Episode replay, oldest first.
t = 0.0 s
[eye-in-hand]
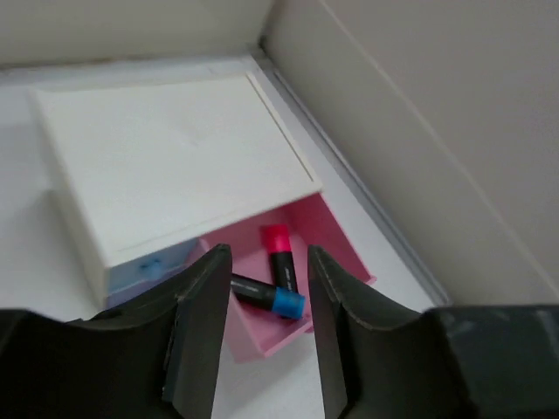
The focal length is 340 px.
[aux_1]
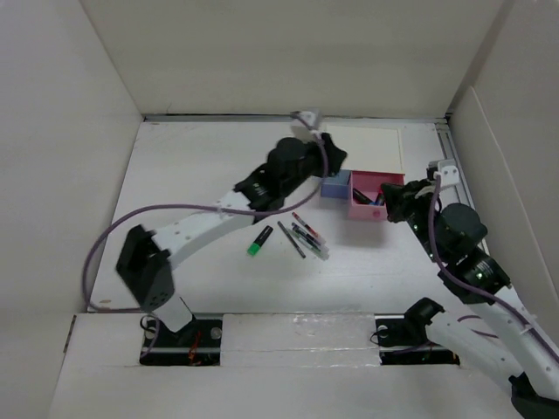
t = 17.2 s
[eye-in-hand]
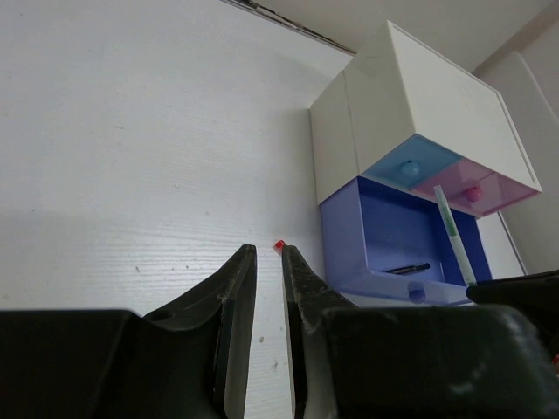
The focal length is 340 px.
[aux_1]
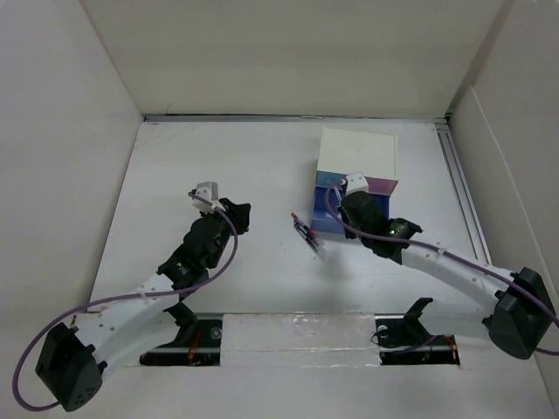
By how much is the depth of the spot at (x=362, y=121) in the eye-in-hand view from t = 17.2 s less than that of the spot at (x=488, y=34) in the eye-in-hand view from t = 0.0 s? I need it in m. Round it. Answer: 0.07 m
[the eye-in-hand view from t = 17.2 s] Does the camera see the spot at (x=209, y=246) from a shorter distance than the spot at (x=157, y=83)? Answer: yes
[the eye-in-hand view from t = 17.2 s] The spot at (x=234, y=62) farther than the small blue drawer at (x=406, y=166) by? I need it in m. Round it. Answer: approx. 0.11 m
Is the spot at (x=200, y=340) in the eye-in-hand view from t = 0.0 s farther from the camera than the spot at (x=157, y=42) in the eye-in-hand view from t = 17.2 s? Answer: no
